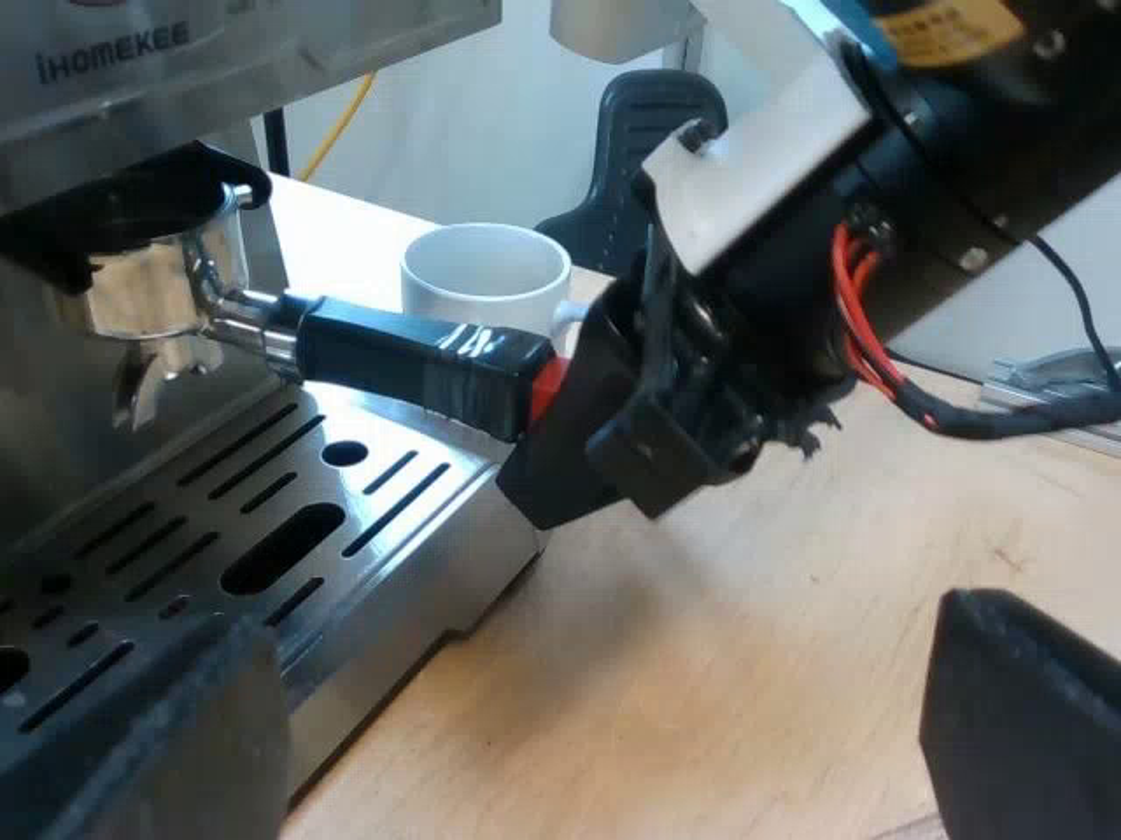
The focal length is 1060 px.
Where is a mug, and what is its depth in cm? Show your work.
Position in the image: (487, 279)
Edge pixels: (401, 261), (569, 286)
Apparent span = sqrt((569 - 401)^2 + (286 - 261)^2) = 170 px
Physical span: about 8.2 cm
Depth = focal length * physical span / apparent span = 1060 * 8.2 / 170 = 51.1 cm
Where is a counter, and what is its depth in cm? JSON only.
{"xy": [754, 648], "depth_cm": 43.6}
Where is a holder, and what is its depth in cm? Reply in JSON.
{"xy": [167, 289], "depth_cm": 30.6}
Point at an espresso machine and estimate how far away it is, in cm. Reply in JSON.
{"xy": [105, 70], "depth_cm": 22.0}
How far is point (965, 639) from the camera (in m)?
0.11
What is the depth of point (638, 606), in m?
0.45
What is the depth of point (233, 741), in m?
0.10
